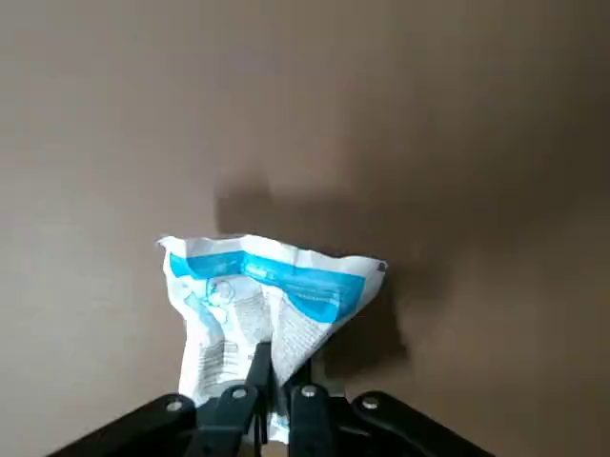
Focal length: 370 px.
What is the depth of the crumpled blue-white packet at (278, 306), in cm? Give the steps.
Real size: about 7.5 cm
Edge pixels: (183, 319), (377, 293)
Size in pixels = sqrt((377 - 183)^2 + (319 - 293)^2) = 196 px
Distance = focal length * real size / size in pixels = 370 * 7.5 / 196 = 14.2 cm
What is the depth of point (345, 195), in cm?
15.5
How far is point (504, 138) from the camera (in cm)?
14.4
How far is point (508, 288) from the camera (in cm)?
16.5
